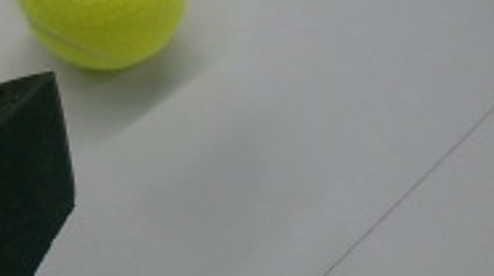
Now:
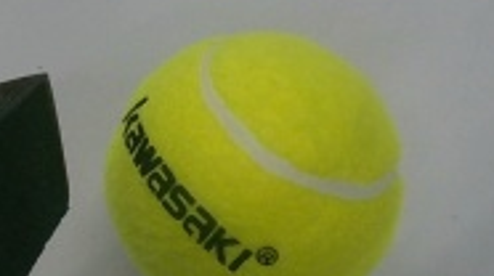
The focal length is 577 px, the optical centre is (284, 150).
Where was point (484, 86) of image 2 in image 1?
out of view
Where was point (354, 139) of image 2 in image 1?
out of view
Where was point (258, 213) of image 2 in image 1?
out of view
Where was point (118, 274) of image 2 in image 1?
hidden
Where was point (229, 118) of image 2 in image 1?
out of view
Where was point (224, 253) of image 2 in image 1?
out of view
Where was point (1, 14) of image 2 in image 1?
out of view
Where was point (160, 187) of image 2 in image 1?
out of view
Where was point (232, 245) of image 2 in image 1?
out of view
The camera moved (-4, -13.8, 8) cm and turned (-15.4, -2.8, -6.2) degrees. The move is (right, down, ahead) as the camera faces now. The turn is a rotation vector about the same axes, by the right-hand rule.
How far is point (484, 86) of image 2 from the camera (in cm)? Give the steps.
Same point in image 1: out of view, so can't triangulate
Depth ~ 18.4 cm
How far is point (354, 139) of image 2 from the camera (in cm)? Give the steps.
Same point in image 1: out of view, so can't triangulate
Depth ~ 11.2 cm
